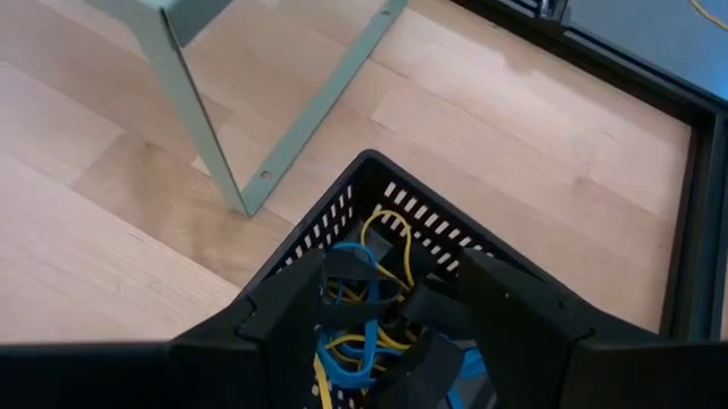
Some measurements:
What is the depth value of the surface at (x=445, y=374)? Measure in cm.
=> About 17.3 cm.
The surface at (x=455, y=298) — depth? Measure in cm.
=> About 19.7 cm.
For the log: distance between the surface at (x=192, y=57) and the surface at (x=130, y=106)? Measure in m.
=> About 0.054 m.
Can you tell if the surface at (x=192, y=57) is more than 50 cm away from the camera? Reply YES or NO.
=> NO.
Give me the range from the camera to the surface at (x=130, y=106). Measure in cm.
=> About 23.8 cm.
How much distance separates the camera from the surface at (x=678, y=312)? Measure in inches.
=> About 9.2 in.
